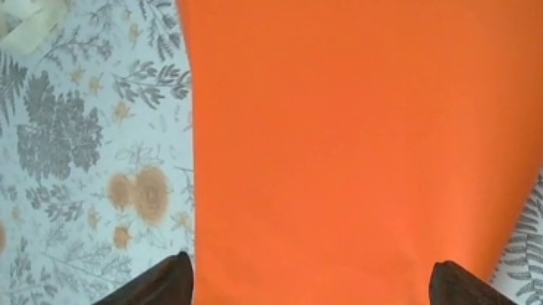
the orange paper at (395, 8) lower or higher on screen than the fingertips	higher
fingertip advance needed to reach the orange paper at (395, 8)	15.5 cm
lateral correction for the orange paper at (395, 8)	3.8 cm to the right
